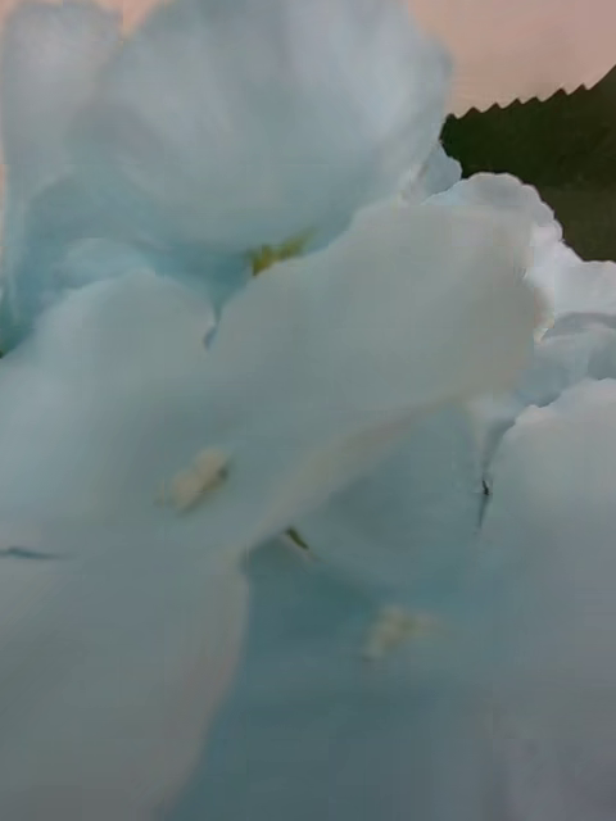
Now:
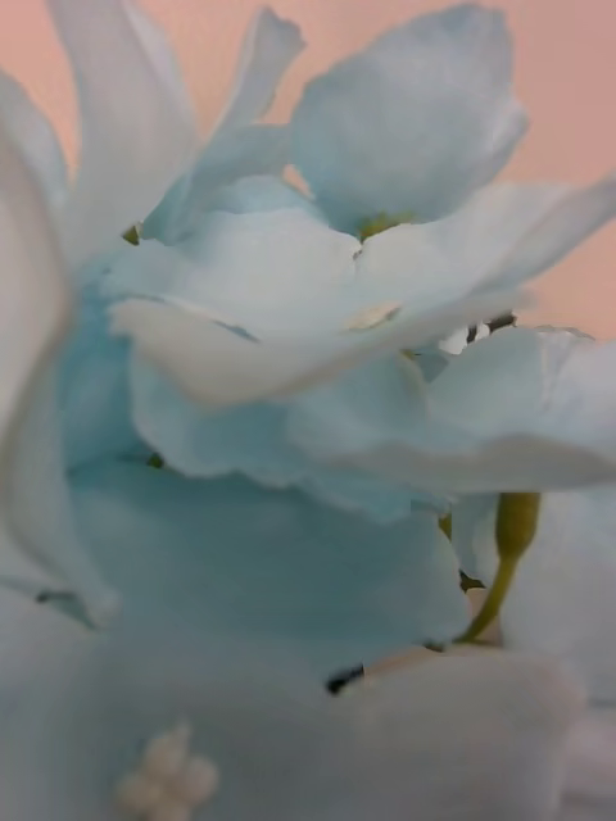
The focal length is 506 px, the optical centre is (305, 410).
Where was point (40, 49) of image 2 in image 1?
out of view
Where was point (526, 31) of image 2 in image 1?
out of view
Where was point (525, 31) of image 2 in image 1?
out of view
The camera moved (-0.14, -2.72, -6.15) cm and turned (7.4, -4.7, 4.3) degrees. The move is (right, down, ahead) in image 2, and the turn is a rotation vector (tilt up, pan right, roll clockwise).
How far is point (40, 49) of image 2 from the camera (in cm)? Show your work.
Same point in image 1: out of view, so can't triangulate
Depth by eye: about 14.7 cm
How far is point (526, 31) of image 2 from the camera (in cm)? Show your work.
Same point in image 1: out of view, so can't triangulate
Depth by eye: about 16.4 cm
